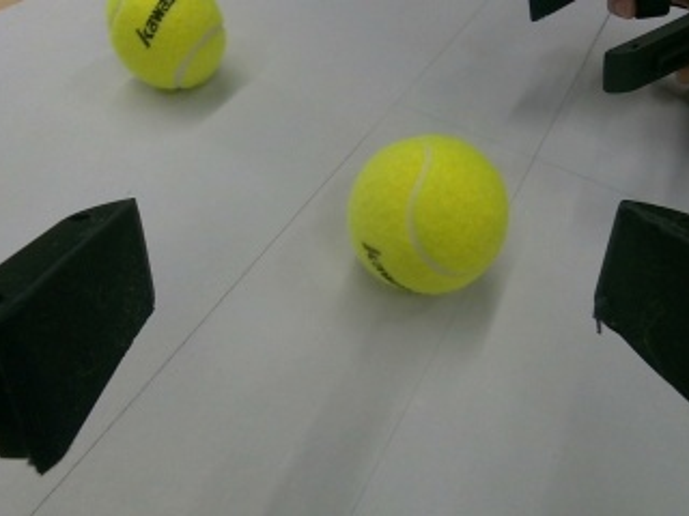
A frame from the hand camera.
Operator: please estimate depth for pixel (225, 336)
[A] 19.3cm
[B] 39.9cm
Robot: [A]
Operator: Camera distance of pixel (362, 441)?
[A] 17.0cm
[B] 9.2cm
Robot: [A]
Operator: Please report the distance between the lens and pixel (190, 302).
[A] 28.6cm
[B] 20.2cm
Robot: [B]
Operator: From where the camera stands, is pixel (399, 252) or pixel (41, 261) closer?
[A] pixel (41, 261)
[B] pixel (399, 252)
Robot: [A]
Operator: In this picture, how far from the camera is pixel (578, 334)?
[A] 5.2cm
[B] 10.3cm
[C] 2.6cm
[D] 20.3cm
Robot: [D]
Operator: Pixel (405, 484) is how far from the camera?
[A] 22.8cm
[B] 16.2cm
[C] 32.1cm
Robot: [B]
